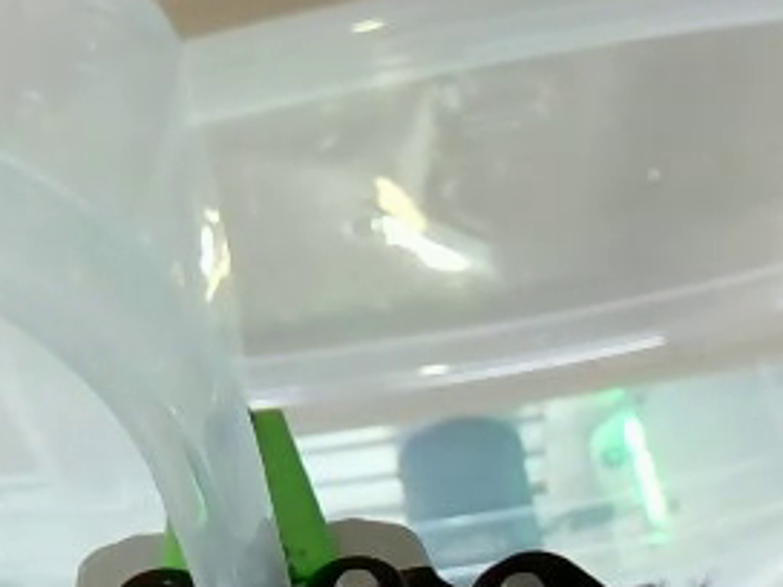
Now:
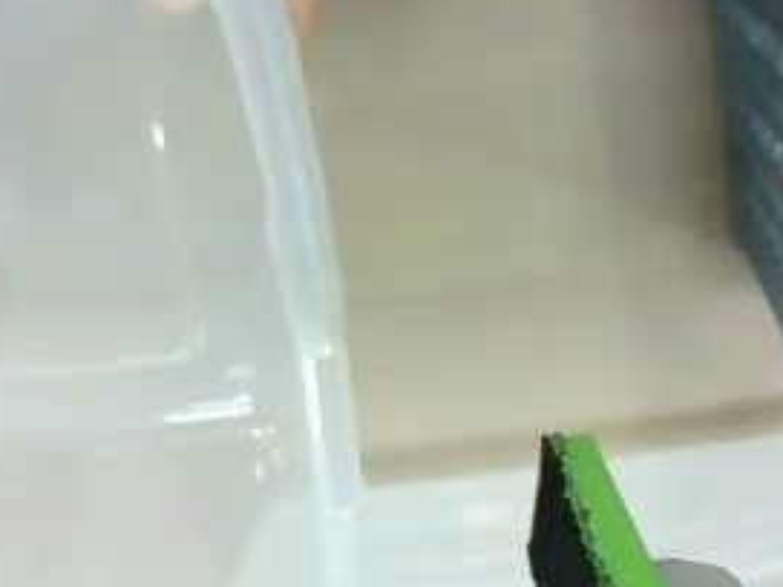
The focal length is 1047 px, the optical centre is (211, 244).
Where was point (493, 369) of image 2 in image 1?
out of view
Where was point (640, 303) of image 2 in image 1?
out of view
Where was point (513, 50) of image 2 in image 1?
out of view
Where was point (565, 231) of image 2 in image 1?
out of view
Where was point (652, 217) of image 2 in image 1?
out of view
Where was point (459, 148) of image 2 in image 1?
out of view
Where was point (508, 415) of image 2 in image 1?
out of view
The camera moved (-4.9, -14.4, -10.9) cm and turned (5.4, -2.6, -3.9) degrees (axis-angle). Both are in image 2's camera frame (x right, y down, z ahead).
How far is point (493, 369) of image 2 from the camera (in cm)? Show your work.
In image 1: out of view, so can't triangulate
Estimated depth ≈ 42.0 cm
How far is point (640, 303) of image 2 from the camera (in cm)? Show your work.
In image 1: out of view, so can't triangulate
Estimated depth ≈ 39.9 cm
